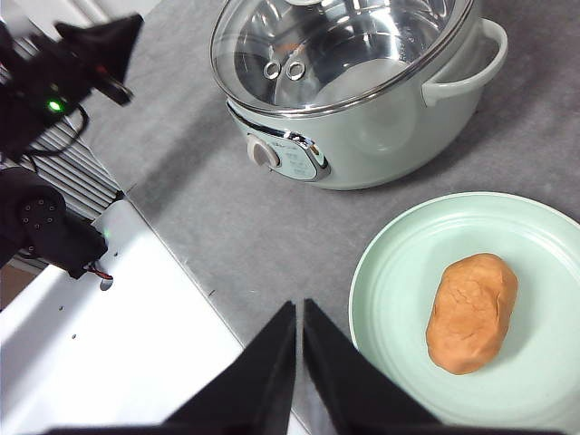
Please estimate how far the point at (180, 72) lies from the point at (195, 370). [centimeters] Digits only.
45.7
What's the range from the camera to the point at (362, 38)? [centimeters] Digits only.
45.9
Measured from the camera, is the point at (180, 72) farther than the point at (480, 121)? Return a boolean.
True
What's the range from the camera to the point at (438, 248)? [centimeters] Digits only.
36.5
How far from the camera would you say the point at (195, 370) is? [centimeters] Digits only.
40.9
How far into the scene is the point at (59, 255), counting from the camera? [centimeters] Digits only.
48.3
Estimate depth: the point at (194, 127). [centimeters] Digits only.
57.7
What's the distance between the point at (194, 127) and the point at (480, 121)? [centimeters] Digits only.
36.9
